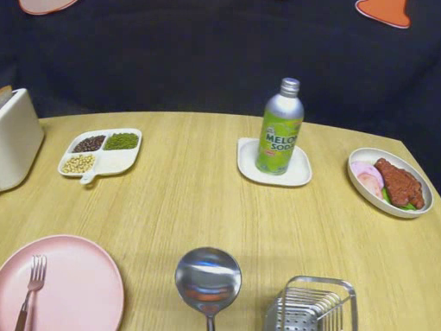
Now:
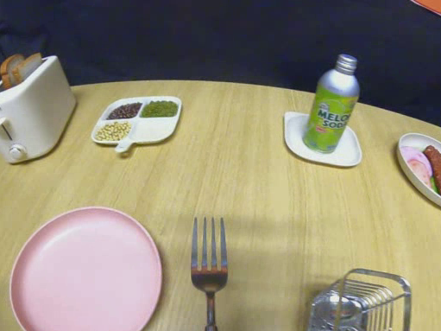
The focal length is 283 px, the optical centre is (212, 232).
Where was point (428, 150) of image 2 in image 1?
[379, 163]
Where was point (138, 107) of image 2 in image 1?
[101, 140]
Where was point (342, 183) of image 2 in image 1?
[293, 202]
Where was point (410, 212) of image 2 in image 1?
[362, 223]
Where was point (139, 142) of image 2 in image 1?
[102, 173]
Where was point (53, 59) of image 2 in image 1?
[23, 91]
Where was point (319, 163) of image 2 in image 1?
[270, 185]
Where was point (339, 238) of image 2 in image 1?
[290, 253]
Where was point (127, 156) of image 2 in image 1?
[91, 188]
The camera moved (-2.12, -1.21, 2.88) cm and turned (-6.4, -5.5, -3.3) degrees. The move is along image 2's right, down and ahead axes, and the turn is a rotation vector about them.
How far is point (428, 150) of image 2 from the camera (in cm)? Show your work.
Same point in image 1: (379, 163)
Lens distortion: too large to triangulate
Estimated depth: about 40.7 cm
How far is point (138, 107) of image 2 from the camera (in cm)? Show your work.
Same point in image 1: (101, 140)
Lens distortion: too large to triangulate
Estimated depth: about 50.0 cm
